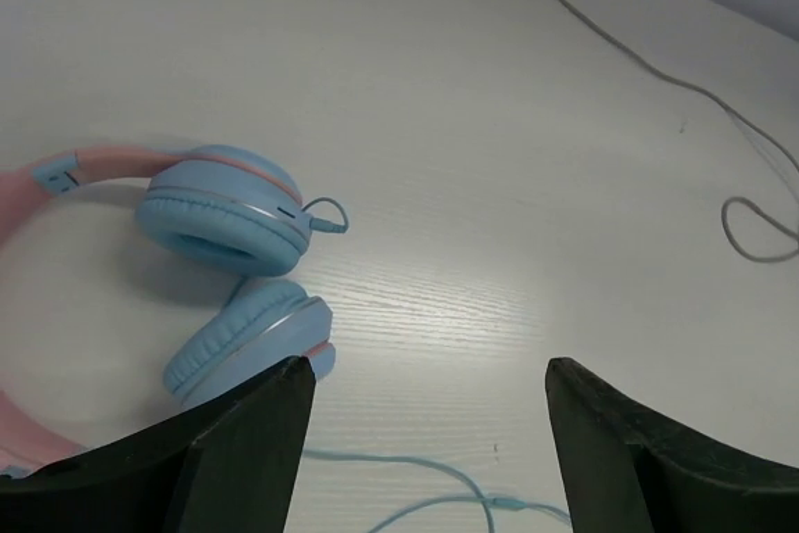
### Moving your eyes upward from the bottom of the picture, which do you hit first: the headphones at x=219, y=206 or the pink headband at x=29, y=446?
The pink headband

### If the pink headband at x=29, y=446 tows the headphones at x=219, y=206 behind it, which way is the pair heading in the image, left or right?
Left

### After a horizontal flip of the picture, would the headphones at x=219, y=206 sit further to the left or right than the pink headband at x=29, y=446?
Left

